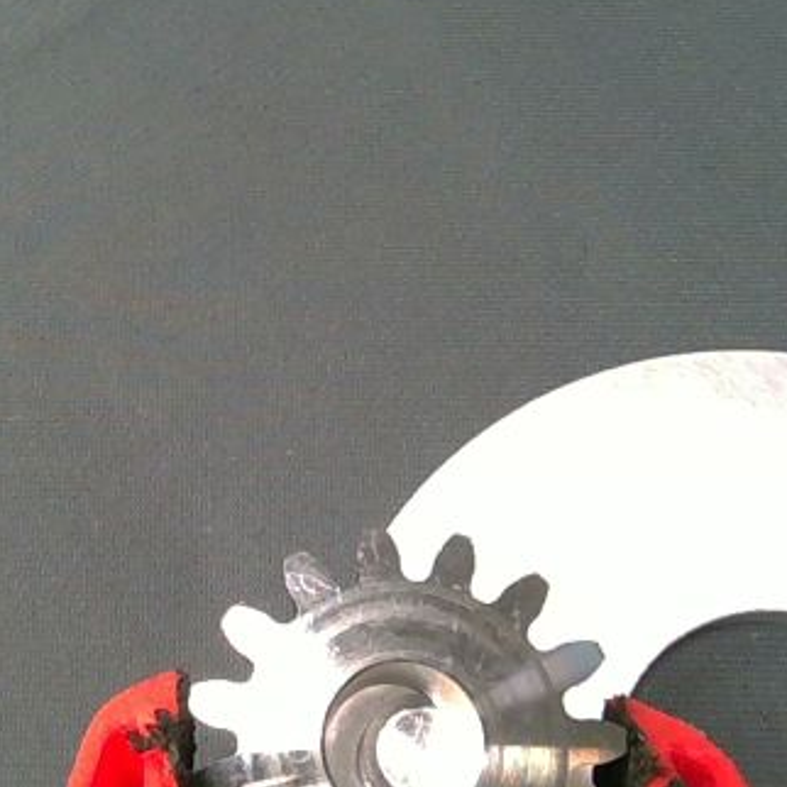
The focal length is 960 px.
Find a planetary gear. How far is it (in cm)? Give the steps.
Pixel: (409, 768)
Opposite edges: (217, 760), (620, 750)
Apparent size = √((620 - 217)² + (760 - 750)²) = 403 px
Real size ≈ 3.8 cm
Depth = focal length × real size / apparent size = 960 × 3.8 / 403 = 9.1 cm
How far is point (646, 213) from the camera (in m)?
0.168
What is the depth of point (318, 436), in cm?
15.9
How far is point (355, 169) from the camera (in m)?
0.175
